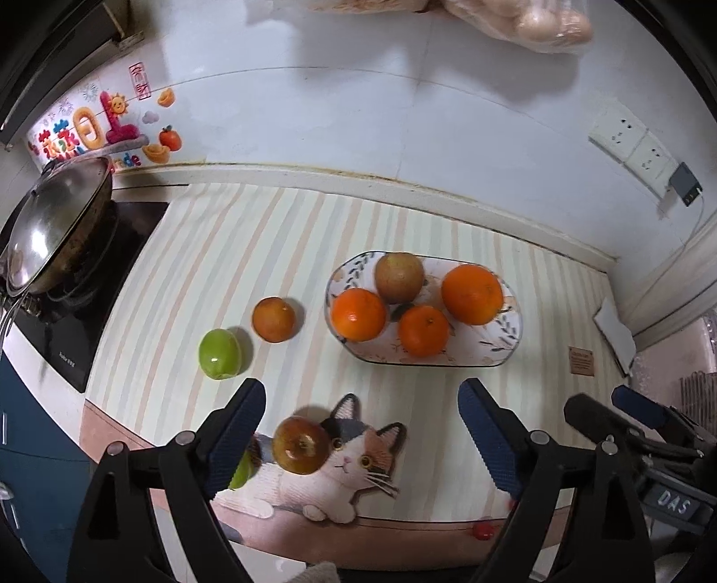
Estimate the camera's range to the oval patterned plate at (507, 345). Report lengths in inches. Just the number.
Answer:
13.4
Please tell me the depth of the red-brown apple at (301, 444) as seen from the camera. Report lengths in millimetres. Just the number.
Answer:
239
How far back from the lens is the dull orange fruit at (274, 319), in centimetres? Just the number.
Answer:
30.2
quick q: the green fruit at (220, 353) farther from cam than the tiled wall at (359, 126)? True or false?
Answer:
False
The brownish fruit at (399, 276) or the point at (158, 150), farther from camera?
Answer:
point at (158, 150)
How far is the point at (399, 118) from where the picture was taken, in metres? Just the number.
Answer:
0.323
